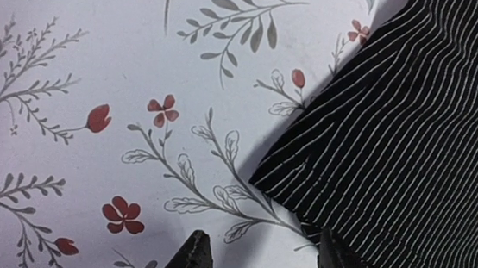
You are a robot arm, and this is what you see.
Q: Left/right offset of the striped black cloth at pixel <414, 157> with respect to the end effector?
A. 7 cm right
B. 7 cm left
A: A
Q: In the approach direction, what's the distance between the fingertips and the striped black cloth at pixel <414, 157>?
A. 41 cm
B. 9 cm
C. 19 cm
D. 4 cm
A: D
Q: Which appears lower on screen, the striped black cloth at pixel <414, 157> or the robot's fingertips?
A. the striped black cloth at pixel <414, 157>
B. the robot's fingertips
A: B
